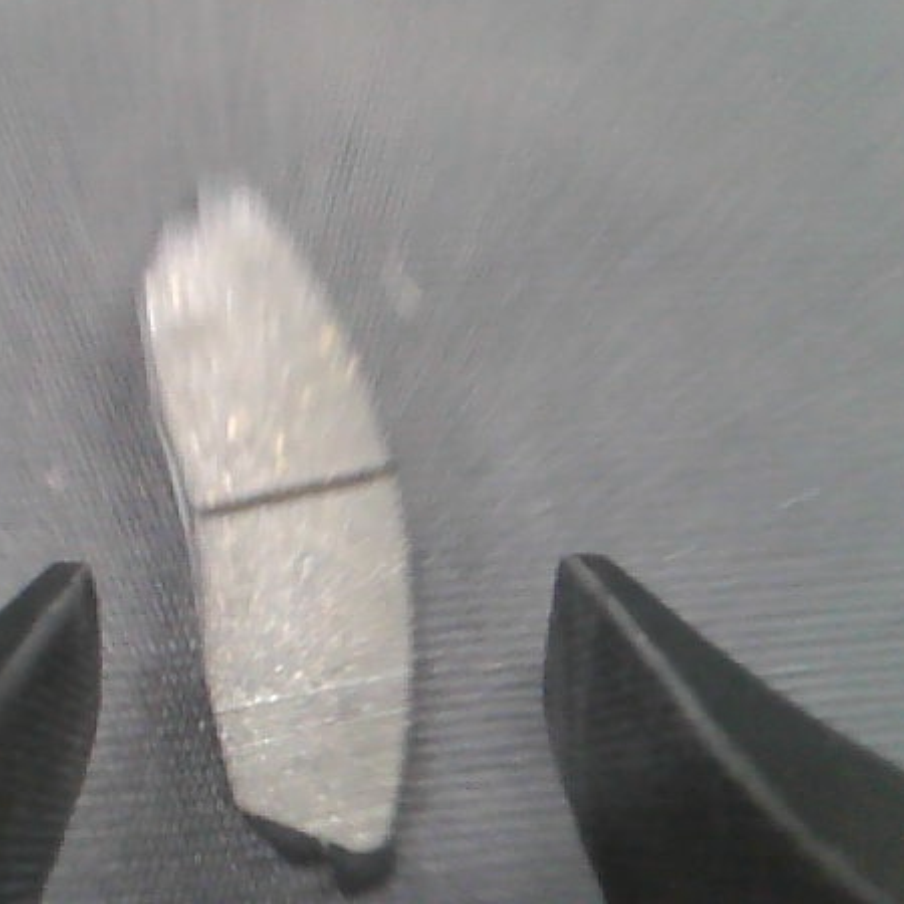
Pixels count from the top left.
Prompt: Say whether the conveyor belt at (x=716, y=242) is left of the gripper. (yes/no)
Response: no

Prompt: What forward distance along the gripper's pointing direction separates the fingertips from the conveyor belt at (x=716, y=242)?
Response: Approximately 8.6 centimetres.

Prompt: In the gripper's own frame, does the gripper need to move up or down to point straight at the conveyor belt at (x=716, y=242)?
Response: Up.

